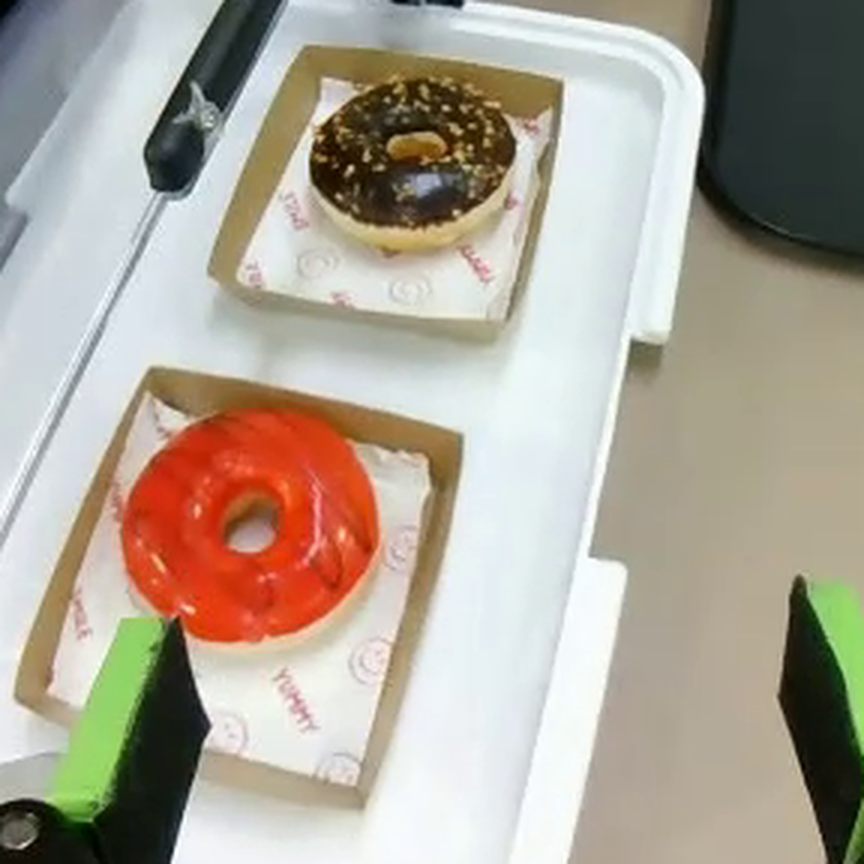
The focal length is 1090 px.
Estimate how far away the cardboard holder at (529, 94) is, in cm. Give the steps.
True size ≈ 13.6 cm
Edge pixels: (247, 163), (543, 215)
Size in pixels = √((543 − 247)² + (215 − 163)²) = 301 px
Depth = focal length × true size / size in pixels = 1090 × 13.6 / 301 = 49.2 cm
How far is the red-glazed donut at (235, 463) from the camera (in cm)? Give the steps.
True size ≈ 9.3 cm
Edge pixels: (124, 528), (379, 528)
Size in pixels = 379 − 124 = 255 px
Depth = focal length × true size / size in pixels = 1090 × 9.3 / 255 = 39.8 cm
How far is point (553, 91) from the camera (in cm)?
50.8
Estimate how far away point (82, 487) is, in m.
0.428
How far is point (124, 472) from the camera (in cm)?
40.6
